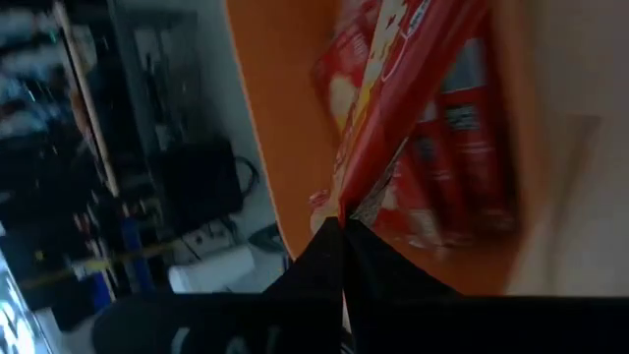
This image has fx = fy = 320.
The camera is separated from the point at column 39, row 76 by 2.11 m.
The distance separating the point at column 39, row 76 and the point at column 67, row 140 is roughly 0.44 m.
The distance from the point at column 47, row 196 to the point at column 398, row 69 is 2.80 m.
The real-world distance between the point at column 446, row 208 and the point at column 92, row 183 is approximately 2.66 m.
Depth-wise, of the point at column 446, row 208 and the point at column 92, row 183, the nearer is the point at column 446, row 208.
